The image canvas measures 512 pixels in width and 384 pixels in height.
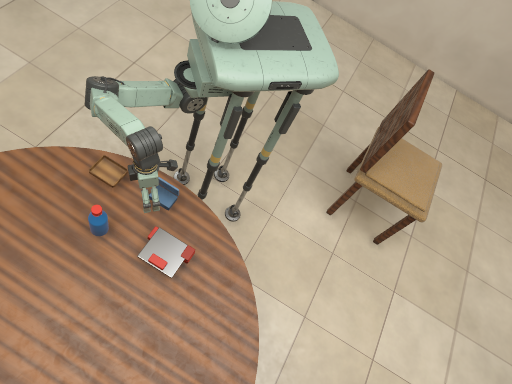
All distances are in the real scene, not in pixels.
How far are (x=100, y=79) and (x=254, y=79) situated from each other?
469 mm

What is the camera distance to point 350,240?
2520 millimetres

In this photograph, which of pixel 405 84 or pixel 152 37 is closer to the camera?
pixel 152 37

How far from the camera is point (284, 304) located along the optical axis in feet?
7.207

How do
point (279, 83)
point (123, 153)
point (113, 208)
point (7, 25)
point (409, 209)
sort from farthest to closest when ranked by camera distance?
point (7, 25)
point (123, 153)
point (409, 209)
point (113, 208)
point (279, 83)

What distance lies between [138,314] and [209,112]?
66.97 inches

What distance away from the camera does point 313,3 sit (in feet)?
11.877

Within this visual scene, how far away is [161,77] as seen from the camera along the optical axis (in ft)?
8.885

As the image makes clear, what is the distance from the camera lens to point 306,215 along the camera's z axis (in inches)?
98.98

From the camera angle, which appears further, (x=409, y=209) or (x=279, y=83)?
(x=409, y=209)

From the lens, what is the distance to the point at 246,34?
1.174 meters

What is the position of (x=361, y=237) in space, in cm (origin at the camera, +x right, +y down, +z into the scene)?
(68.9, 29.7, 255.4)

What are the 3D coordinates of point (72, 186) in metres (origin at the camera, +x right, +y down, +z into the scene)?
(-0.659, -0.020, 1.405)

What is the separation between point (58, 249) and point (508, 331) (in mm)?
2700

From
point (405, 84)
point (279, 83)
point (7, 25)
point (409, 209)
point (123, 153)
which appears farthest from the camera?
point (405, 84)

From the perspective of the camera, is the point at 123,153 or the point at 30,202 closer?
the point at 30,202

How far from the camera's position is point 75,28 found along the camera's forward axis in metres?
2.697

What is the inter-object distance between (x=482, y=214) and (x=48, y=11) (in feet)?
11.357

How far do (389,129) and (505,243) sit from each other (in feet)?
5.269

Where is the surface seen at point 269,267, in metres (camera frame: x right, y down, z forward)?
(0.079, 0.439, 2.275)

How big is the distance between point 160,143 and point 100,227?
0.488 meters

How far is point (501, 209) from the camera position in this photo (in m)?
3.045

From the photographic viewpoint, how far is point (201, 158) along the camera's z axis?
2492 mm
